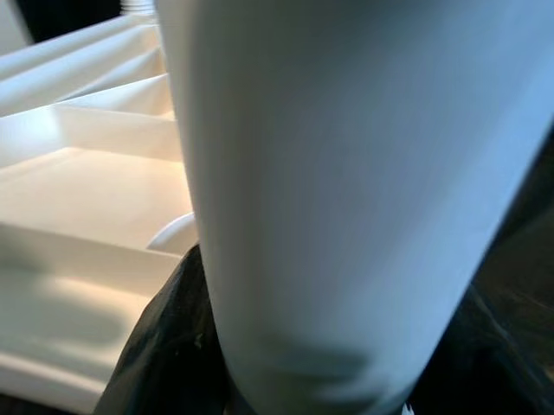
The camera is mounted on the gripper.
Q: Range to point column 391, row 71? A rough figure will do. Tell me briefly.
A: Looks like 38 millimeters.
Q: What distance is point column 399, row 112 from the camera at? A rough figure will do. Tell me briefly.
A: Looks like 40 millimeters.
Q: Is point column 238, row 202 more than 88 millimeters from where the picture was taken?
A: no
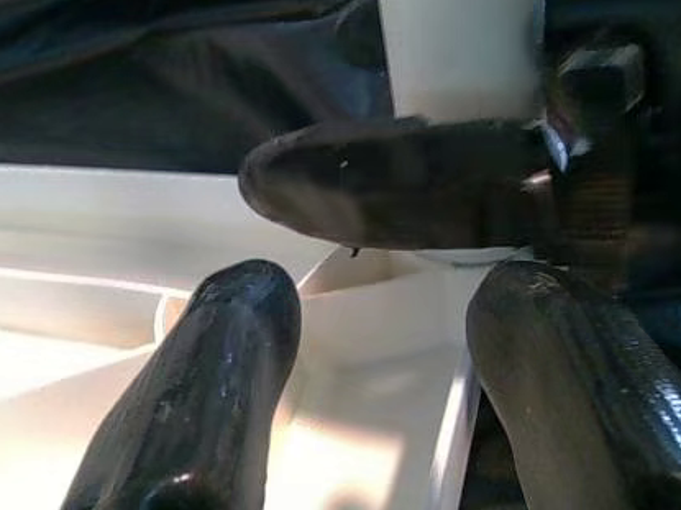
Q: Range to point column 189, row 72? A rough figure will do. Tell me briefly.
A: Looks like 356 millimeters.
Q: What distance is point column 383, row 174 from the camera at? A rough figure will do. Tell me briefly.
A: Looks like 124 millimeters.
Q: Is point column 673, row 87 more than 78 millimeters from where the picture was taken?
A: yes
